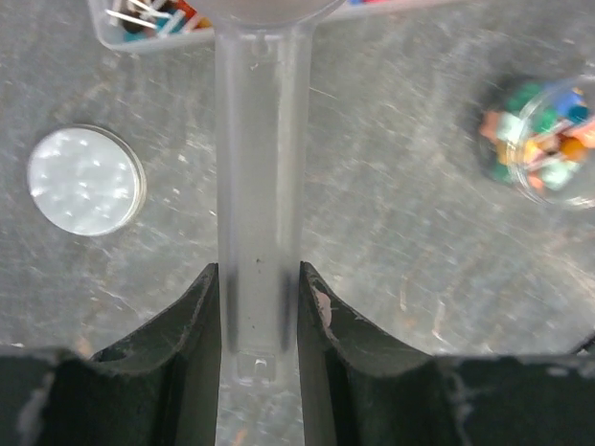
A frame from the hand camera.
[request] The lid seen at column 84, row 168 — how wide is it in reality? Use a full sentence.
[reply] Width-wise, the lid seen at column 84, row 168 comes in at 8.4 centimetres.
[request] How far does the camera sit from the lid seen at column 84, row 168? Use a full sentence.
[reply] The lid seen at column 84, row 168 appears at a camera distance of 30.5 centimetres.
[request] How far is the translucent plastic scoop seen at column 265, row 17 from where the picture was taken? Use a full sentence.
[reply] The photo places the translucent plastic scoop seen at column 265, row 17 at a depth of 10.0 centimetres.
[request] How far is the lid seen at column 84, row 168 from the translucent plastic scoop seen at column 265, row 17? Use a full sentence.
[reply] Taking depth into account, the lid seen at column 84, row 168 and the translucent plastic scoop seen at column 265, row 17 are 24.5 centimetres apart.
